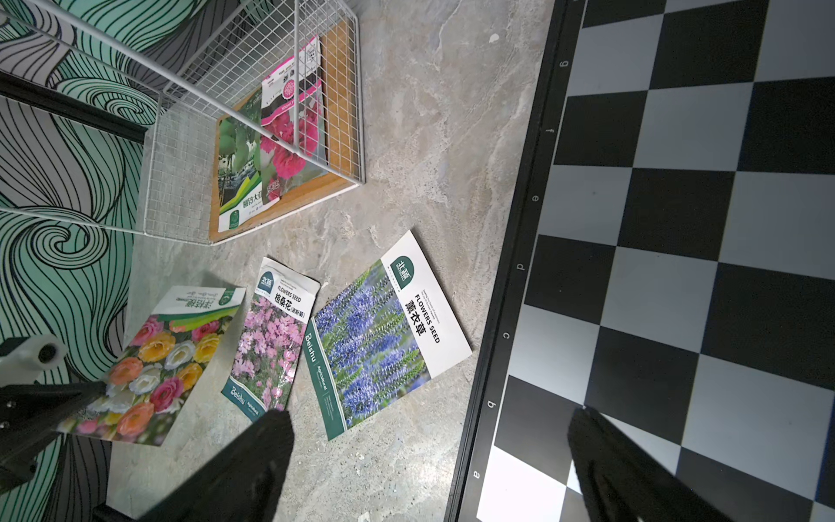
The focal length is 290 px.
Q1. Check whether the chessboard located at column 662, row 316 sits less than 21 centimeters away from the jaw tips. Write 1 for yes and 0 for no.
A1. 1

